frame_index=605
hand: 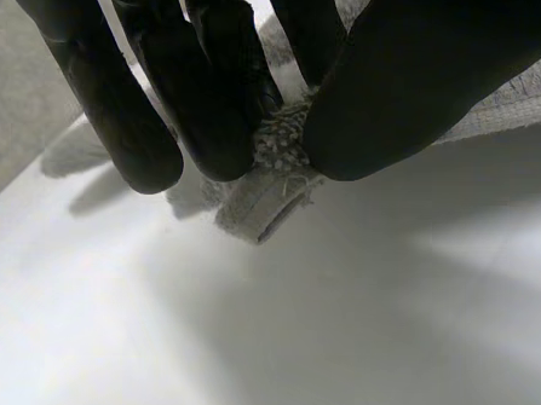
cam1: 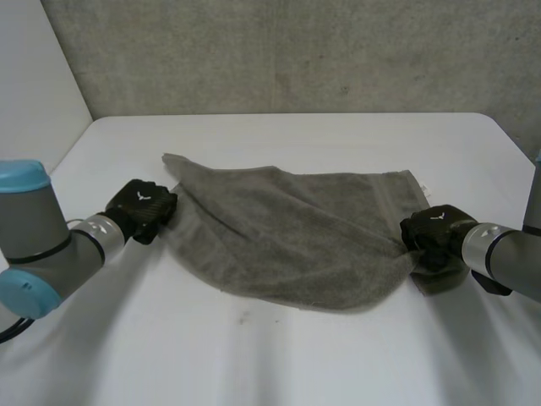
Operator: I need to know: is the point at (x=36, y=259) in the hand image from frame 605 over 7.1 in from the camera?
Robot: yes
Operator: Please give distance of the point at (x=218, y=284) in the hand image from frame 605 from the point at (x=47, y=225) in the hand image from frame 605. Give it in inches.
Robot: Around 9.4 in, point to point.
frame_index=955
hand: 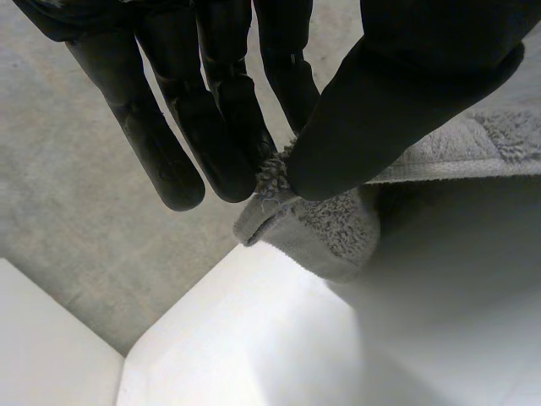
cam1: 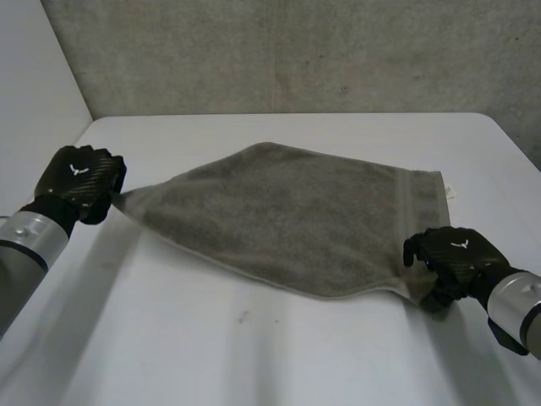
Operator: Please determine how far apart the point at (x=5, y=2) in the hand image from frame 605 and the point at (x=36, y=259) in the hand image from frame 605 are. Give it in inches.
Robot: That's roughly 13.0 in.
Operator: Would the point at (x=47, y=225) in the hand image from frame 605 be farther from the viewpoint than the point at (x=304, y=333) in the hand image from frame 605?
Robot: yes
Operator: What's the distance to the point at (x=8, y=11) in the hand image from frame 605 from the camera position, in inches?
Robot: It's roughly 20.2 in from the lens.
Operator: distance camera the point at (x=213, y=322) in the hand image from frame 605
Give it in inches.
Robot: Its depth is about 7.3 in.
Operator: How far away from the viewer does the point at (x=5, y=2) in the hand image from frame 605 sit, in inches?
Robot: About 20.1 in.
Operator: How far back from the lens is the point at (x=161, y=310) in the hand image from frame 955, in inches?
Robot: It's roughly 25.5 in from the lens.
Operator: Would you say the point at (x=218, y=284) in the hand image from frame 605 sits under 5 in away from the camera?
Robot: no
